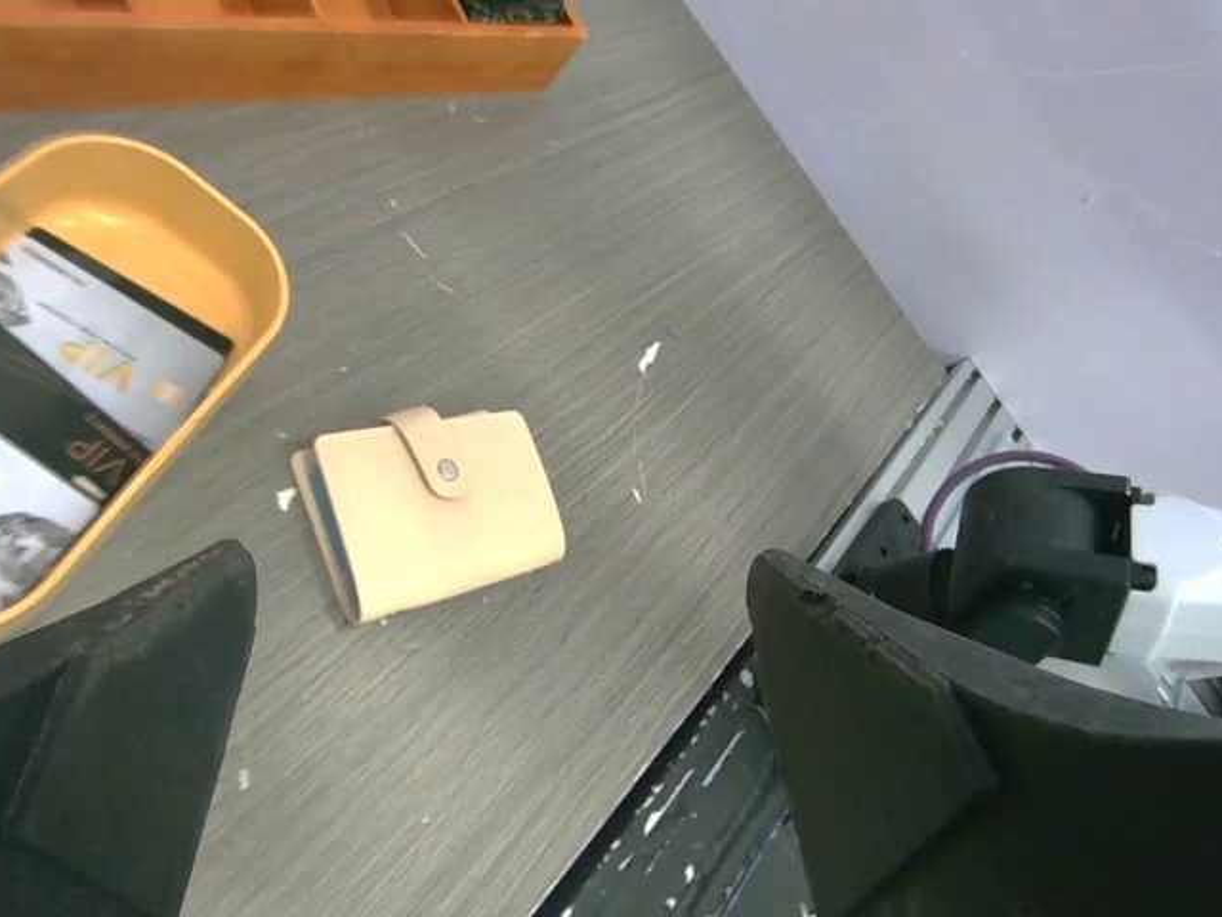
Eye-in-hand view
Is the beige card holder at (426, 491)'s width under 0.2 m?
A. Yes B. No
A
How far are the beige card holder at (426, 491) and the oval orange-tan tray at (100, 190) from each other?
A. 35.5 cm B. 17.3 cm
B
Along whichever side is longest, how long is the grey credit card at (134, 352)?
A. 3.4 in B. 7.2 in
A
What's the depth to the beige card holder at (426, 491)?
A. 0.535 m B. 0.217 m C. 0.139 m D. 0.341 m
D
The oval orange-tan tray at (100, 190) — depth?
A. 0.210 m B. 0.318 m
B
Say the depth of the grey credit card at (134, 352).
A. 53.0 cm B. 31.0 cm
B
